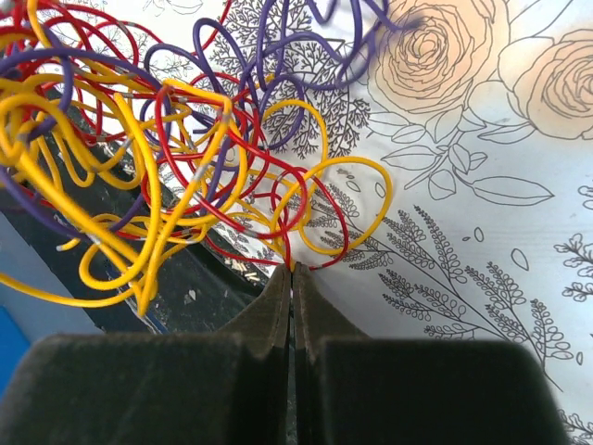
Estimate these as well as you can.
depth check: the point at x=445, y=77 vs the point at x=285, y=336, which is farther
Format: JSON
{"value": "point at x=445, y=77"}
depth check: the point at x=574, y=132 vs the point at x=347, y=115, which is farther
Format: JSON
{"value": "point at x=347, y=115"}
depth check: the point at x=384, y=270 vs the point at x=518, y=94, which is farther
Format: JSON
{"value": "point at x=384, y=270"}
